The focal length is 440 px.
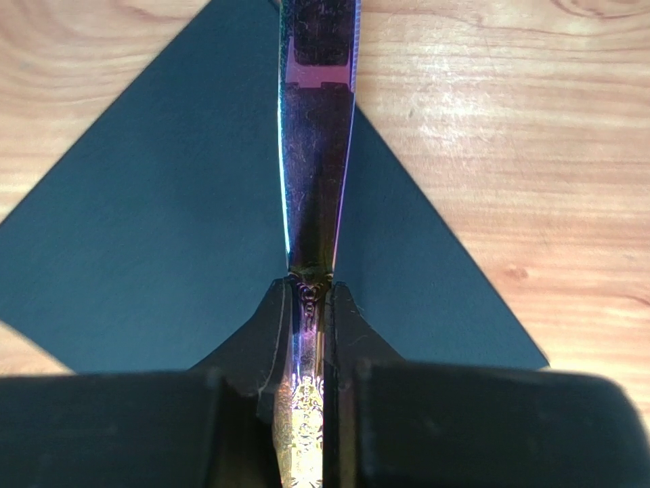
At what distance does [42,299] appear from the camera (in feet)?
0.657

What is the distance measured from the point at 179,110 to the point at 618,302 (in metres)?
0.186

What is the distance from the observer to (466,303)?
185mm

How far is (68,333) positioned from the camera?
21.1 centimetres

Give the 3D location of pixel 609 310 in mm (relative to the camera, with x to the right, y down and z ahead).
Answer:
(116, 27, 183)

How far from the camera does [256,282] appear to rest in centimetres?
18.6

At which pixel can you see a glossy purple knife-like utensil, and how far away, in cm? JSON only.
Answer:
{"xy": [316, 153], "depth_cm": 11.8}

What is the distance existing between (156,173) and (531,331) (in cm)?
16.8

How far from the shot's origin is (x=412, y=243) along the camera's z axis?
17.1 centimetres

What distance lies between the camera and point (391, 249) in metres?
0.174

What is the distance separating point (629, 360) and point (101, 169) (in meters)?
0.236

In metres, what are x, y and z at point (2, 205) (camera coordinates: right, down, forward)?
(-0.134, -0.016, 0.174)

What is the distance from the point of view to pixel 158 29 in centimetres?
13.5

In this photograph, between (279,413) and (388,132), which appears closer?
(279,413)

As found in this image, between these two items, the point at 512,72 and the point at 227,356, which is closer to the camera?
the point at 227,356

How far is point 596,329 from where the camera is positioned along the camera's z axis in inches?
7.43

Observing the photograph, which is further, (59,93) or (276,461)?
(59,93)
